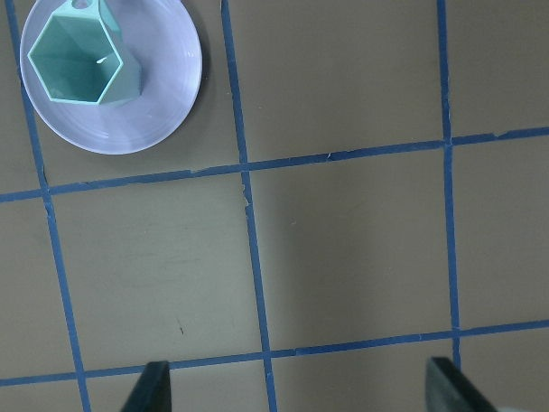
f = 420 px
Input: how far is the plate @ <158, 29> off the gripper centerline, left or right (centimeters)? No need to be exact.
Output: Left: 13 centimeters
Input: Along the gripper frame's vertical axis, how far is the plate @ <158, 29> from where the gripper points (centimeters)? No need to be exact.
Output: Up: 23 centimeters
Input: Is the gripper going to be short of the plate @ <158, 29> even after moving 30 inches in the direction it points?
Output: No
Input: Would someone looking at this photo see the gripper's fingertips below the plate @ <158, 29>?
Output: Yes
